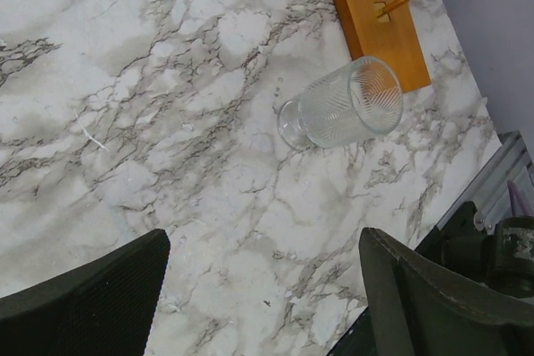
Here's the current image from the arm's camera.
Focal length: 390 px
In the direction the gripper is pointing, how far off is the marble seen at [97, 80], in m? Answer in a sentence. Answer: Ignoring sideways offset, the marble seen at [97, 80] is ahead of the fingertips along the approach axis by 0.187 m.
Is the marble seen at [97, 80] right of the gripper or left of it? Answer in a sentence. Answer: Relative to my fingers, the marble seen at [97, 80] is on my left.
